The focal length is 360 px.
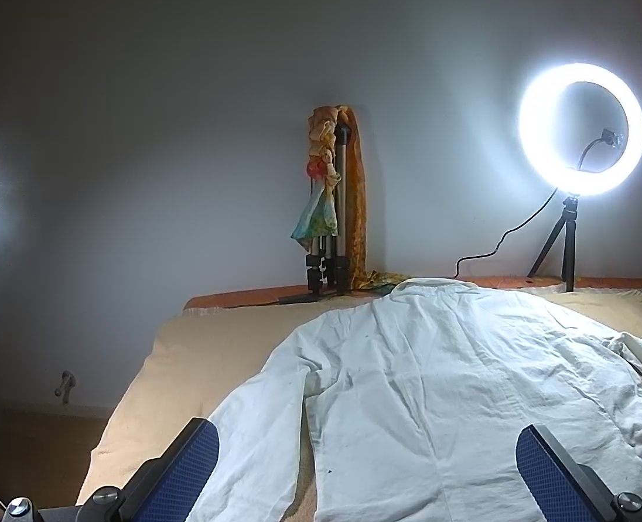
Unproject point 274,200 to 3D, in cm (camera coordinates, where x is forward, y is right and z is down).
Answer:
(65.5, -8.7, -11.3)

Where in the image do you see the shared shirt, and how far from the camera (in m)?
(417,437), 0.311 m

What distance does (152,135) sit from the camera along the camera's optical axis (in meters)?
0.608

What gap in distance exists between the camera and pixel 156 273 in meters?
0.702

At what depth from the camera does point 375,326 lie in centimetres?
52.0

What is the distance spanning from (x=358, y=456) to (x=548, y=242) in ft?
2.026

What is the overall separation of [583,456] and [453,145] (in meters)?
0.554

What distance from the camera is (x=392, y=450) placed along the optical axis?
11.85 inches

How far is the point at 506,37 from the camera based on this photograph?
20.85 inches

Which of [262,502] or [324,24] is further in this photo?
[324,24]

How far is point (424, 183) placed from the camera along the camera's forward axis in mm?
645

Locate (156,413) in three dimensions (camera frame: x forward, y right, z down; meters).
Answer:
(0.375, -0.206, 0.175)

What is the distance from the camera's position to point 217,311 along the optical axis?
61.2 cm

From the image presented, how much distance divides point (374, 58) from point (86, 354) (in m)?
0.936

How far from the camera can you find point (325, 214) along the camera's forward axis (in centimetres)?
59.7

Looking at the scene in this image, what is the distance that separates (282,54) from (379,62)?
172 mm

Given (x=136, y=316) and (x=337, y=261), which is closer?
(x=337, y=261)

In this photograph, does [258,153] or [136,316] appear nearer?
[258,153]
